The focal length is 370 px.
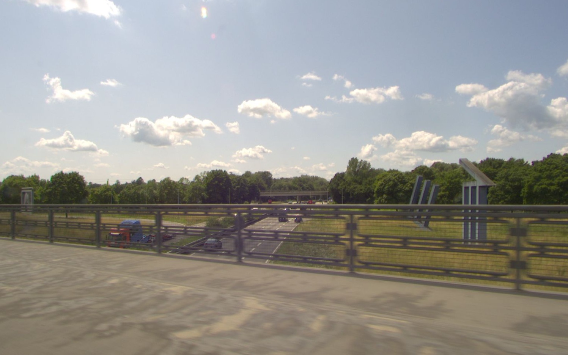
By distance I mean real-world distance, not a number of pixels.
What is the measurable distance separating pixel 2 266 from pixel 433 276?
36346mm

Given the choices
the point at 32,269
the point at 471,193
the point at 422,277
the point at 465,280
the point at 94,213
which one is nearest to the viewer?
the point at 32,269

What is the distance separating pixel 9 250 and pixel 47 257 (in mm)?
1917

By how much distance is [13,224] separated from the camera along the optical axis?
11.0 metres

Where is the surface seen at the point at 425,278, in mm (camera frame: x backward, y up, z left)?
(-36101, -9195, -13331)

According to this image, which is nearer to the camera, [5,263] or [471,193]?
[5,263]

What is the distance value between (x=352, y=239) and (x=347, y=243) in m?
0.10

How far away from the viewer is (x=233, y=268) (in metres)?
41.3

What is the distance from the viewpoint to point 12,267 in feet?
20.8

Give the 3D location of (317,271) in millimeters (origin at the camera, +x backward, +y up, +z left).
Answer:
(-37278, -9047, -3261)

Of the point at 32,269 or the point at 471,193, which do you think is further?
the point at 471,193

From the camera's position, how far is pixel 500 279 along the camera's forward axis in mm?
33285

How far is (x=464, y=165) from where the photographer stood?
6632 centimetres

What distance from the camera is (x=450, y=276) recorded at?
36.0 metres

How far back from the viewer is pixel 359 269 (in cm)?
3915

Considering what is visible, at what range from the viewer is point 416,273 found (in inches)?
1522

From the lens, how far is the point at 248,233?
6.88 meters

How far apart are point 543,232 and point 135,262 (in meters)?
6.33

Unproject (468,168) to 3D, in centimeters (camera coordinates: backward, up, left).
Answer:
(-6497, 134, -3055)

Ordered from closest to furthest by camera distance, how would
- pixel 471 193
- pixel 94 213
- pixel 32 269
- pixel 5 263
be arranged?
pixel 32 269
pixel 5 263
pixel 94 213
pixel 471 193

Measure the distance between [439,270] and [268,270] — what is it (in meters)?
17.2

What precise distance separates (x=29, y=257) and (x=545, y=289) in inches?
1066
